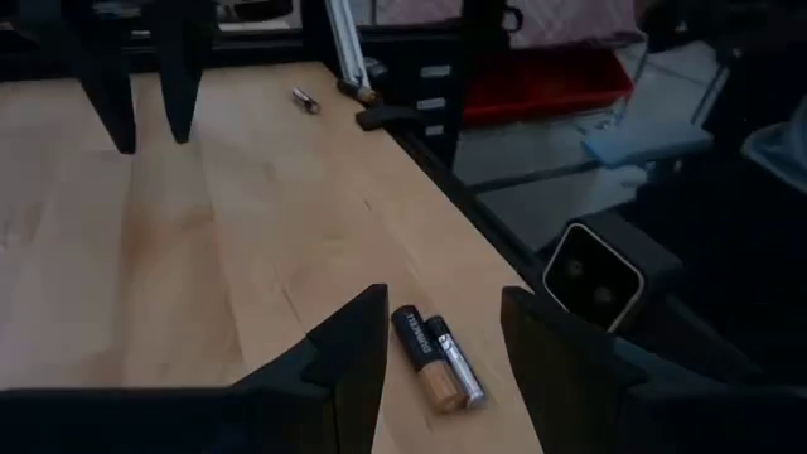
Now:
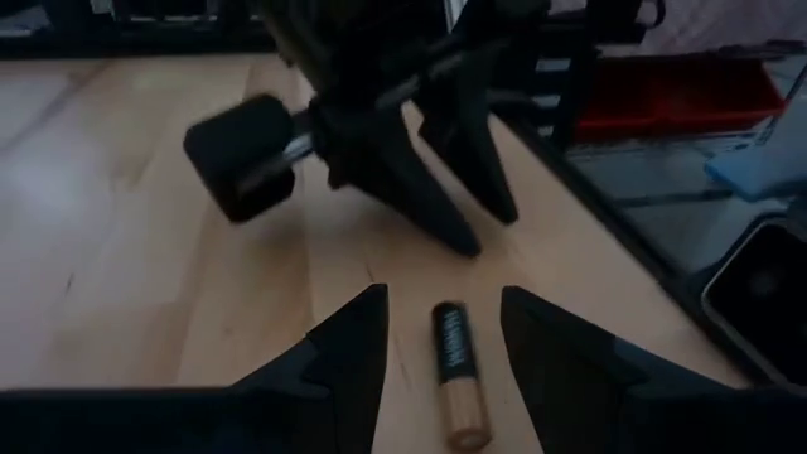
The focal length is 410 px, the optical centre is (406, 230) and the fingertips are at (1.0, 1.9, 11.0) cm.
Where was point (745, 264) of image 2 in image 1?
[566, 256]
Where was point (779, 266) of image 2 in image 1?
[583, 256]
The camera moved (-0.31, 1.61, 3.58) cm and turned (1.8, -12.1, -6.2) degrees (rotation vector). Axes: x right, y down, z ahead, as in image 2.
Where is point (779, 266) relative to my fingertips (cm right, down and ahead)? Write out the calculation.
In image 1: (583, 256)
Lens distortion: small
Corrected for the turn = (583, 256) rotated by (-1.8, 12.1, 6.2) degrees = (693, 300)
Shift in x = 693 - 779 = -86 px
Pixels from centre = 693 - 406 = 287 px
Depth = (focal length · move right - pixels from centre · move ahead) / shift = (410 · (-0.31) - 287 · 3.58) / (-86) = (-127.1 - 1027.46) / (-86) = -1154.56 / (-86) = 13.4 cm
Right of the camera ≈ 12.4 cm
Down from the camera ≈ 1.2 cm
Offset = (right, down, depth) - fingertips = (12.4, 1.2, 13.4) - (1.0, 1.9, 11.0) = (11.4, -0.7, 2.4) cm
Between the fingers? no
